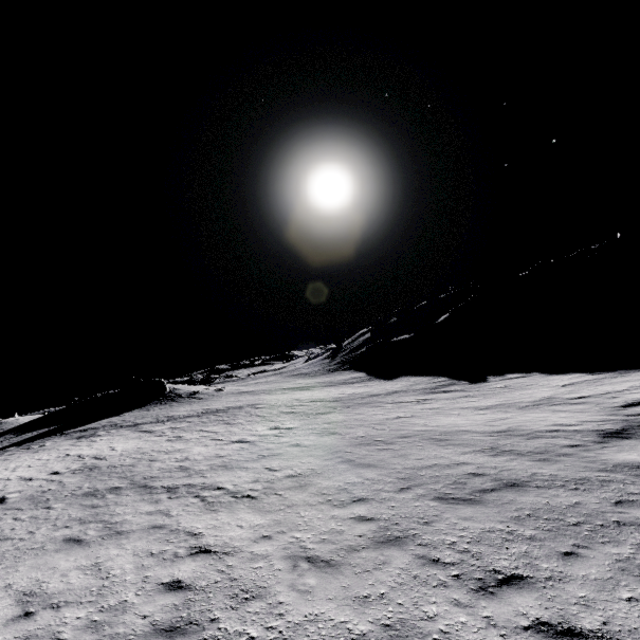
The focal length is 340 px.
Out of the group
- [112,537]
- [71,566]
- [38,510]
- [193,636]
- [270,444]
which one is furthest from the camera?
[270,444]

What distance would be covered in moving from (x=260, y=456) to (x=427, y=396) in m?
16.3

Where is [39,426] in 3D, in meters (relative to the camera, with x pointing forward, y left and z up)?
(39.28, 33.27, -13.03)

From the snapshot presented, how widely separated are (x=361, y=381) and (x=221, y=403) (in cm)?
1851

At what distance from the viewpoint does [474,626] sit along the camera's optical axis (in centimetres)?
472

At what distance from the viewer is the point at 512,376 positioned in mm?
28947

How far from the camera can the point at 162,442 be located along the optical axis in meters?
19.8

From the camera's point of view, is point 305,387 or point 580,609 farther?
point 305,387

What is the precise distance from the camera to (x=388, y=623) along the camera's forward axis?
485 centimetres

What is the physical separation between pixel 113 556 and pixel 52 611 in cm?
166

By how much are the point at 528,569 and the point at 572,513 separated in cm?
253

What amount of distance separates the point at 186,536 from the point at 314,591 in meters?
3.78

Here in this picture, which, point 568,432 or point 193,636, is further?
point 568,432

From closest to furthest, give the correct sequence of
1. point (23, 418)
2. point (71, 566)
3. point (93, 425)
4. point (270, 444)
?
point (71, 566)
point (270, 444)
point (93, 425)
point (23, 418)

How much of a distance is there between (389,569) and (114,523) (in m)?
7.46

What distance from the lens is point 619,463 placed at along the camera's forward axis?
979 cm

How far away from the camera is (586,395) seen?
18.7 m

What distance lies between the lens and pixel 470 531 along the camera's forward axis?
710cm

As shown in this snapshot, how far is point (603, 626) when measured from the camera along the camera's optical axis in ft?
14.9

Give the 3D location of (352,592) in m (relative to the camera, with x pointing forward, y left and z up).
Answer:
(5.55, -0.53, -4.56)

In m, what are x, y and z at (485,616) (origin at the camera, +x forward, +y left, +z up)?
(4.89, -2.38, -4.32)

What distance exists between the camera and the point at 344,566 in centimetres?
628
